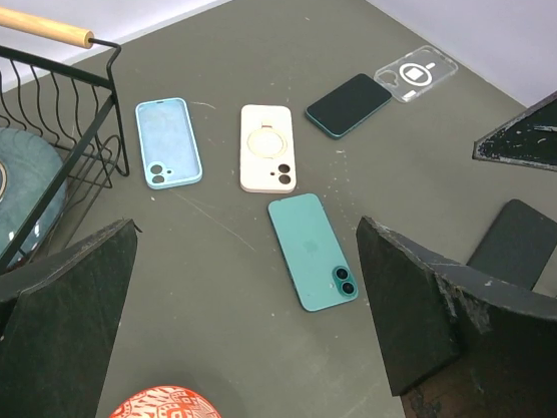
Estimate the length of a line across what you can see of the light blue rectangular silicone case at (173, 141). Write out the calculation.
Actual span: about 7.8 cm
Edges: (140, 147), (194, 138)
Span in pixels = sqrt((194 - 140)^2 + (147 - 138)^2) = 55 px
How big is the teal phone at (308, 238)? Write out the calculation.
Actual span: about 14.4 cm
Edges: (293, 197), (333, 305)
Span in pixels = sqrt((333 - 293)^2 + (305 - 197)^2) = 115 px
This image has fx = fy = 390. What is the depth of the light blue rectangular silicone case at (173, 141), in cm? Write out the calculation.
Depth = focal length * actual span / span in pixels = 390 * 7.8 / 55 = 55.3 cm
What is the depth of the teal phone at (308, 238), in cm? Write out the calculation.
Depth = focal length * actual span / span in pixels = 390 * 14.4 / 115 = 48.8 cm
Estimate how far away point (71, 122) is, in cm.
57.5
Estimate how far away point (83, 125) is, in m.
0.572
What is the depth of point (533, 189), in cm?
55.3
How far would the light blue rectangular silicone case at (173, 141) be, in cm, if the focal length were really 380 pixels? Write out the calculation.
Depth = focal length * actual span / span in pixels = 380 * 7.8 / 55 = 53.9 cm
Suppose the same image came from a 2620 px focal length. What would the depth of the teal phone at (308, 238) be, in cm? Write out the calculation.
Depth = focal length * actual span / span in pixels = 2620 * 14.4 / 115 = 328.1 cm
